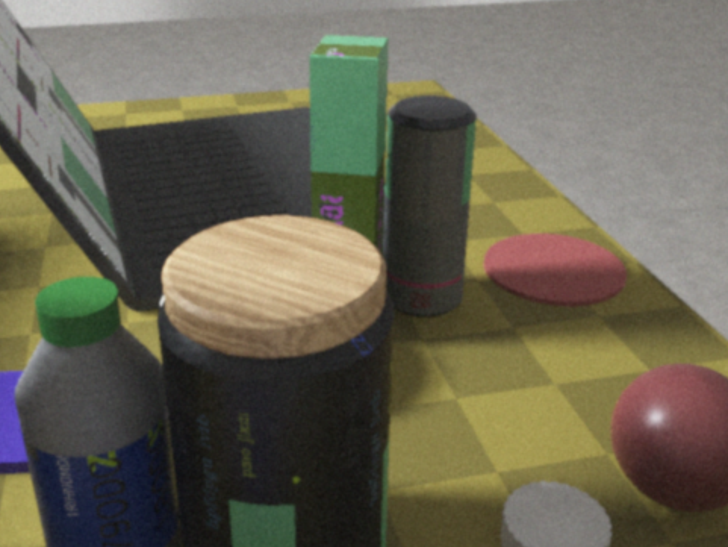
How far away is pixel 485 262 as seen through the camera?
1.988ft

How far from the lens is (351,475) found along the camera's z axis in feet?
1.016

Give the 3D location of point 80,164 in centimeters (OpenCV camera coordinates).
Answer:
(-21.4, -8.2, 62.8)

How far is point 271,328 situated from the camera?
0.886ft

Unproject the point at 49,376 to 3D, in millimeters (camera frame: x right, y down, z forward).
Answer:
(-117, 38, 313)

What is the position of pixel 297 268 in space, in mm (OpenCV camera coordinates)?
(-24, -2, 300)

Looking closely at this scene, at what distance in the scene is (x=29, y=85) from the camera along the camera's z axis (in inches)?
24.09

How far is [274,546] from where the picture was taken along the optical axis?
312 millimetres

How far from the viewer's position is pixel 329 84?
0.441 meters

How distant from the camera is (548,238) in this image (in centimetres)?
64.0

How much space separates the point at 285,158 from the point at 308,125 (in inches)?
3.53

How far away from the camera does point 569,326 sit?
1.783 ft

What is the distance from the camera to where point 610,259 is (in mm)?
613
